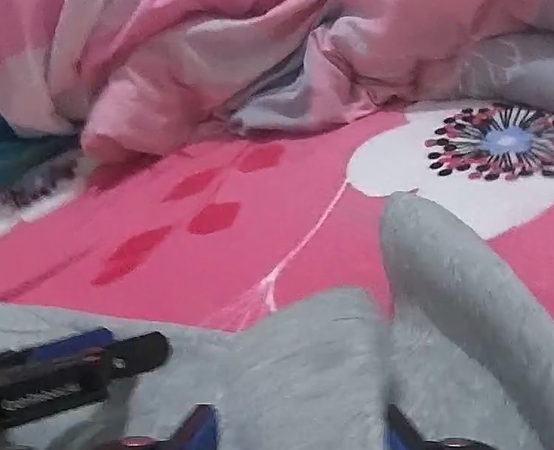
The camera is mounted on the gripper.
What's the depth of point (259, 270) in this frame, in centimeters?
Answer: 36.5
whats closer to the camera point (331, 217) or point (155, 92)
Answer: point (331, 217)
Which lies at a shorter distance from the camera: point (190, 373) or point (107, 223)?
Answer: point (190, 373)
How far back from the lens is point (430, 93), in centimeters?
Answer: 49.3
